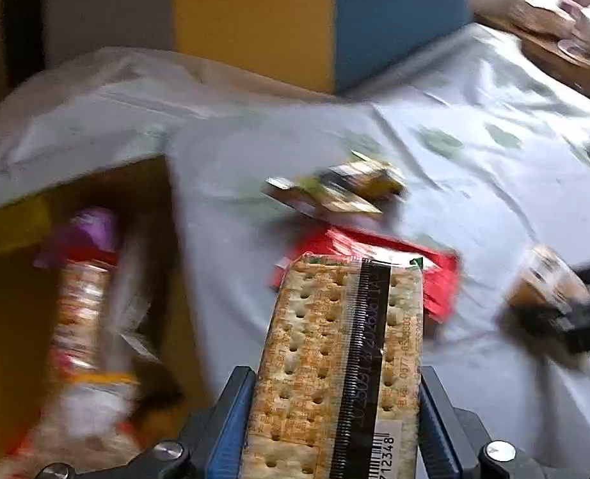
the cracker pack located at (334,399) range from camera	9.9cm.
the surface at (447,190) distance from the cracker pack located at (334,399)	29.1cm.
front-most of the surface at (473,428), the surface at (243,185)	The surface at (473,428).
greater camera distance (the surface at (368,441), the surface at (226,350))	The surface at (226,350).
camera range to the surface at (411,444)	8.7cm.
